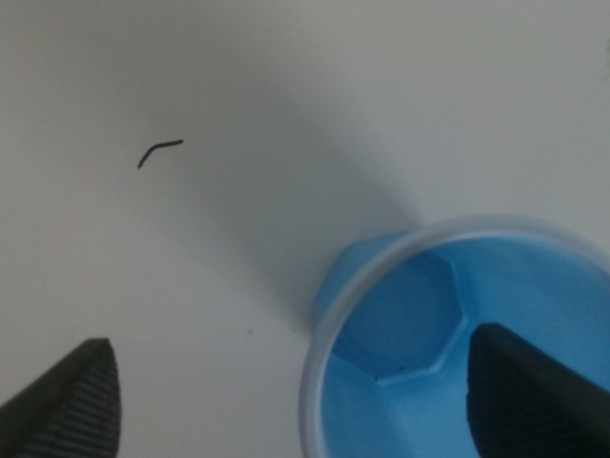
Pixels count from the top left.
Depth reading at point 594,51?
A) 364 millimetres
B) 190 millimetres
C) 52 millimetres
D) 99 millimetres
B)

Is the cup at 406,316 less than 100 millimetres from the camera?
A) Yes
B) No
B)

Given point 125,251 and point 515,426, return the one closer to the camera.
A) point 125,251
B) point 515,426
B)

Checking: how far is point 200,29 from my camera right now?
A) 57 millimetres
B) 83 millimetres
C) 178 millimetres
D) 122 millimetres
C)

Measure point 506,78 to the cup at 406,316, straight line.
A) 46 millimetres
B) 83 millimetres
B)

